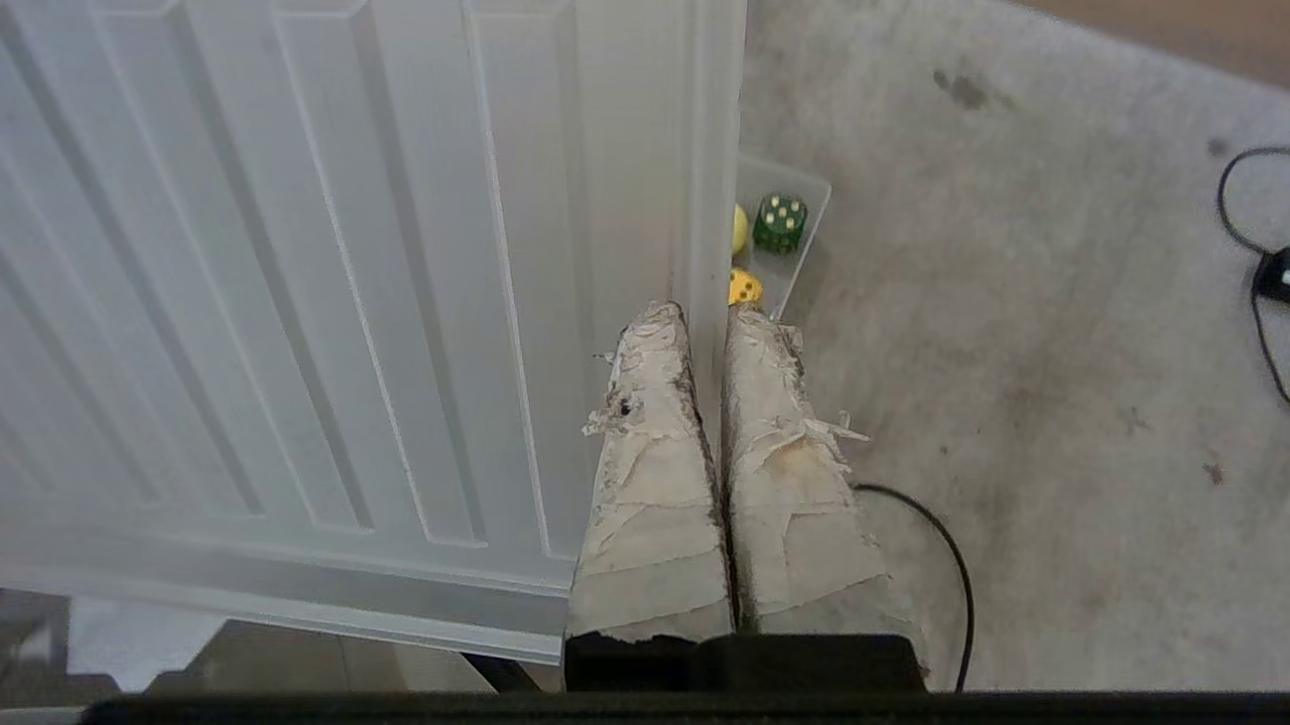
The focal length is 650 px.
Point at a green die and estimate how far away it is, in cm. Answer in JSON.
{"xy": [781, 212], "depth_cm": 68.9}
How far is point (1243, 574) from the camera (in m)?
0.601
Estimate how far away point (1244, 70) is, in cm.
76.3
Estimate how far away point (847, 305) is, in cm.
70.7
